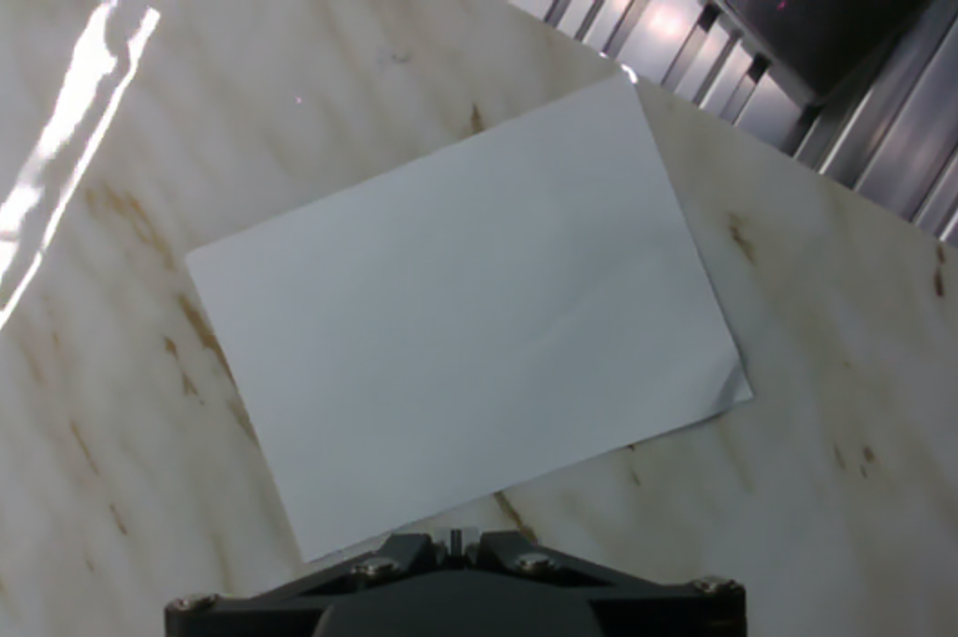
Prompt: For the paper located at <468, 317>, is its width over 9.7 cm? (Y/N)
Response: Y

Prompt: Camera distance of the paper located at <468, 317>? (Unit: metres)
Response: It's 0.505 m away.

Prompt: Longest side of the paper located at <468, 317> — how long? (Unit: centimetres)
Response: Maybe 29.4 cm.

